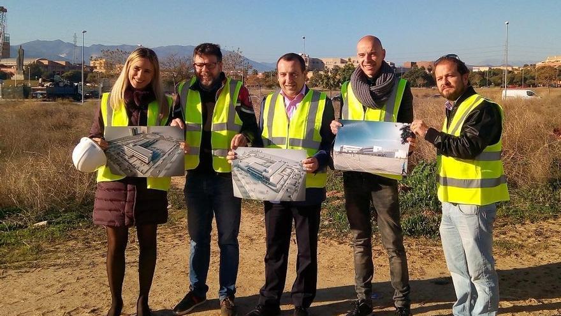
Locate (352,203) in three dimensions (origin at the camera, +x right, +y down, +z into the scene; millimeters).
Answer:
(612, 386, 3844)

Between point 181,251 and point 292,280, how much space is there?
1681 mm

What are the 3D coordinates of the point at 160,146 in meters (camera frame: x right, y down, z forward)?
(-0.96, -0.09, 3.59)

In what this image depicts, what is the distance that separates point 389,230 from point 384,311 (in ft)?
2.82

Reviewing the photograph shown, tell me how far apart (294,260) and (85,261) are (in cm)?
251

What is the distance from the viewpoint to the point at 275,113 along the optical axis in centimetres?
377

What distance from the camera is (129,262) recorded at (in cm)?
538

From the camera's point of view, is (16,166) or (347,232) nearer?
(347,232)

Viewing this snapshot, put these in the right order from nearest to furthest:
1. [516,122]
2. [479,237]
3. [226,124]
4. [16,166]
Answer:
1. [479,237]
2. [226,124]
3. [16,166]
4. [516,122]

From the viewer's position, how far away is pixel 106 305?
13.9 ft

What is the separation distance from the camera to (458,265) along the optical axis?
11.3ft

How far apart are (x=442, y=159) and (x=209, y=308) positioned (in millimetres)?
2464

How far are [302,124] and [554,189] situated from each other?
6.43 meters

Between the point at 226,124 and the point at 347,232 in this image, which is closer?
the point at 226,124

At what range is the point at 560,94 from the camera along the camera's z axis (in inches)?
1261

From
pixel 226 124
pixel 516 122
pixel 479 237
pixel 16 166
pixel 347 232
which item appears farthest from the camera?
pixel 516 122

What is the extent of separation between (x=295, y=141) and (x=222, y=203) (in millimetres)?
843

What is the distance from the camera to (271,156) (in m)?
3.59

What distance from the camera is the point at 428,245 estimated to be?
5.93 m

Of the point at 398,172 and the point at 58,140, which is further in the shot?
the point at 58,140

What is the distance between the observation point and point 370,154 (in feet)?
11.5

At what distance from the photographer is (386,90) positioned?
3.59 metres

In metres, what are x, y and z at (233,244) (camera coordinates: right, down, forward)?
(-0.42, 0.76, 4.00)
